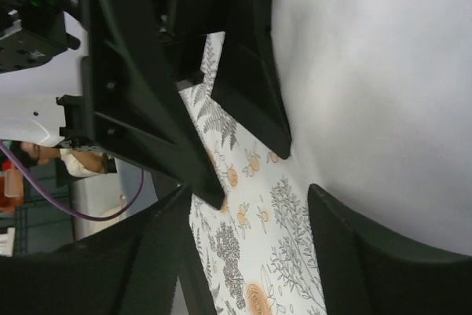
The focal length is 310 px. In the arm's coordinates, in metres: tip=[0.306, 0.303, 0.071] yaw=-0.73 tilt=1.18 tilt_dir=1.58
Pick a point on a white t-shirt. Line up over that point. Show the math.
White t-shirt: pixel (393, 76)
Going straight down, the gripper lands at: (331, 177)
Gap right in the picture ≈ 0.037 m
Gap up in the picture ≈ 0.053 m
Picture right, in the arm's axes = (cos(yaw), sin(yaw)) = (cos(-0.73), sin(-0.73)) = (0.745, -0.667)
Picture up, in the arm's axes = (-sin(yaw), cos(yaw)) = (0.667, 0.745)
Move = gap right · picture right + gap up · picture up = 0.037 · (0.745, -0.667) + 0.053 · (0.667, 0.745) = (0.063, 0.015) m
New position = tip + move = (0.306, 0.303) + (0.063, 0.015) = (0.369, 0.318) m
Distance to move = √(0.063² + 0.015²) = 0.065 m
Lined up before the move (within 0.02 m)? 0.065 ≥ 0.02, so no
